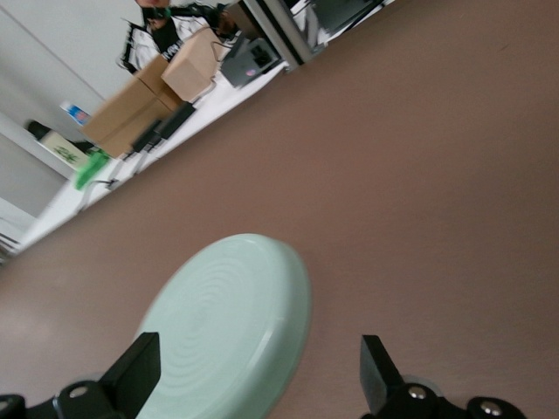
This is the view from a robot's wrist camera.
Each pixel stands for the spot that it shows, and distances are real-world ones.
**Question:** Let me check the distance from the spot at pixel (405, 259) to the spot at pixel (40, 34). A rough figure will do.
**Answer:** The spot at pixel (405, 259) and the spot at pixel (40, 34) are 276 centimeters apart.

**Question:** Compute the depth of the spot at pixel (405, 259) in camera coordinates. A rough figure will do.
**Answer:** The distance from the camera to the spot at pixel (405, 259) is 21 centimeters.

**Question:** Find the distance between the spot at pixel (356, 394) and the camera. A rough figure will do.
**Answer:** The estimated depth of the spot at pixel (356, 394) from the camera is 18 centimeters.

